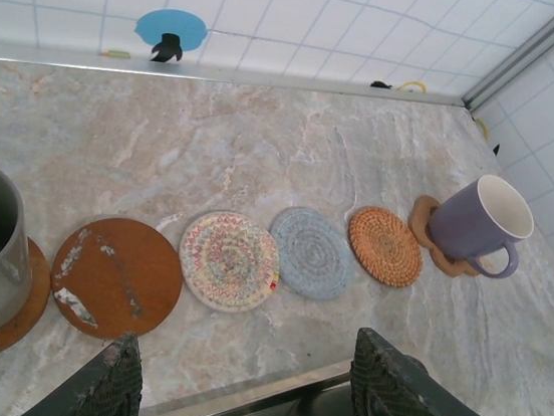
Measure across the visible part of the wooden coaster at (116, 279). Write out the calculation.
True span ≈ 10.8 cm
Opposite edges: (52, 278), (182, 278)
Span in pixels = 182 - 52 = 130 px
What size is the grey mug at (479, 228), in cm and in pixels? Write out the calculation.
True span ≈ 11.0 cm
Opposite edges: (465, 258), (504, 181)
Span in pixels = √((504 - 465)² + (258 - 181)²) = 86 px
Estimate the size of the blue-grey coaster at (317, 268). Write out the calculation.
True span ≈ 10.9 cm
Opposite edges: (302, 207), (323, 299)
Span in pixels = √((323 - 302)² + (299 - 207)²) = 94 px
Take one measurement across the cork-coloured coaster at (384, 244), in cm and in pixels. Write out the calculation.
True span ≈ 10.4 cm
Opposite edges: (359, 212), (411, 282)
Span in pixels = √((411 - 359)² + (282 - 212)²) = 87 px
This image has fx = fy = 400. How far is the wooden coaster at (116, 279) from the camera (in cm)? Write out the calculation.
Depth = focal length · true span / span in pixels = 400 · 10.8 / 130 = 33.2 cm
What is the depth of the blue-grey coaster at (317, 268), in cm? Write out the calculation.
Depth = focal length · true span / span in pixels = 400 · 10.9 / 94 = 46.4 cm
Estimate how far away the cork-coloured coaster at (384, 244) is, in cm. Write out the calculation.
Depth = focal length · true span / span in pixels = 400 · 10.4 / 87 = 47.8 cm
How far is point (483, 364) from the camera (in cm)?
46.0
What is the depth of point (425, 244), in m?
0.512
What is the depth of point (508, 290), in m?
0.540
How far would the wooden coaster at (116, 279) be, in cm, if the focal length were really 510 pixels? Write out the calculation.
Depth = focal length · true span / span in pixels = 510 · 10.8 / 130 = 42.4 cm
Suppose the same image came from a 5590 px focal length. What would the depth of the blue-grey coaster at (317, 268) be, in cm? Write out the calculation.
Depth = focal length · true span / span in pixels = 5590 · 10.9 / 94 = 648.2 cm
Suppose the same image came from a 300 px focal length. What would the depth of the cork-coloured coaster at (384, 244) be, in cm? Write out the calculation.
Depth = focal length · true span / span in pixels = 300 · 10.4 / 87 = 35.9 cm
